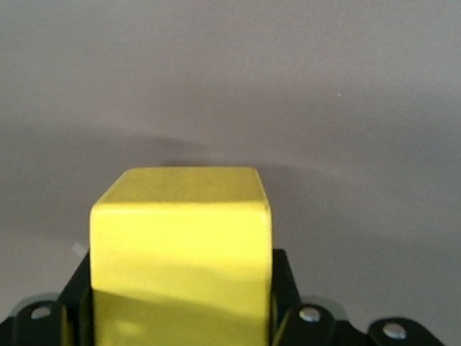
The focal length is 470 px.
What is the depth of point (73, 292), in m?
0.129
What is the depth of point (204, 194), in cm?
14.5
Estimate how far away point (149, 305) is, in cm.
13.1
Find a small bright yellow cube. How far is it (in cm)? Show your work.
Location: (179, 235)
Edge pixels: (91, 270), (271, 270)
Size in the image = 271 - 91 = 180 px
Actual size ≈ 5.1 cm
Depth = focal length · actual size / size in the image = 470 · 5.1 / 180 = 13.3 cm
